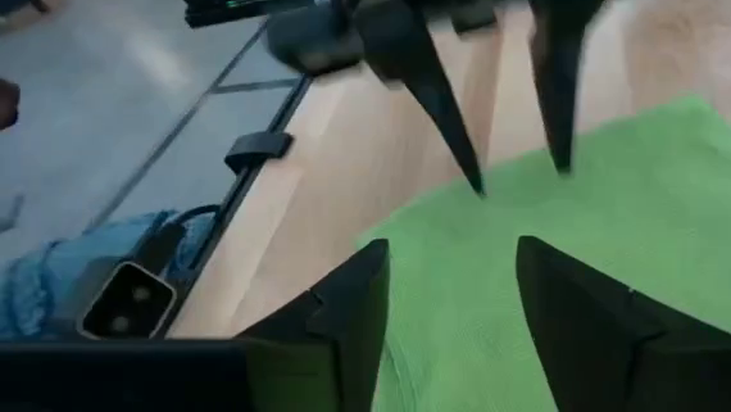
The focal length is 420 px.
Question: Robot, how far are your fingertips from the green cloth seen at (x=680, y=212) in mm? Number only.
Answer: 166

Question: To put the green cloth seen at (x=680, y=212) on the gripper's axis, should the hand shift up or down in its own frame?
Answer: down

